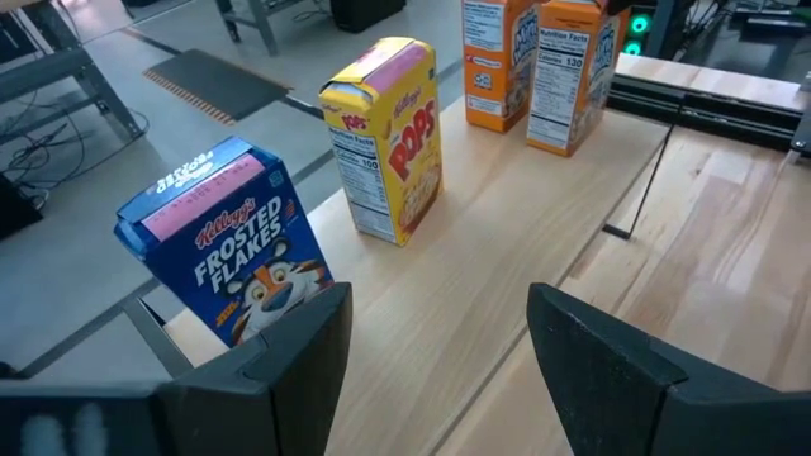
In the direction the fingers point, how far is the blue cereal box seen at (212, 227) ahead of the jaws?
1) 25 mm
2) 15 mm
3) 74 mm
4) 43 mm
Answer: 3
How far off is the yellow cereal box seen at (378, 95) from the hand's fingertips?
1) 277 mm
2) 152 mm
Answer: 2
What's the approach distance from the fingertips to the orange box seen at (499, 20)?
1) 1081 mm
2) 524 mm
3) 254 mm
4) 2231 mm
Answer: 3
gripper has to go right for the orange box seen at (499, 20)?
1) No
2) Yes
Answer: 2
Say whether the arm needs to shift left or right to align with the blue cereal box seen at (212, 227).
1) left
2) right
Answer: 1
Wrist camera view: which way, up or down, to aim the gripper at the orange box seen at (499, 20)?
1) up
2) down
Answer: 1
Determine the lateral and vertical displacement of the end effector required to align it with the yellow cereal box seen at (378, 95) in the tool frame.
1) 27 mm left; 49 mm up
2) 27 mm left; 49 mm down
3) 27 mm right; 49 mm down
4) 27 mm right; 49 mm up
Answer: 1
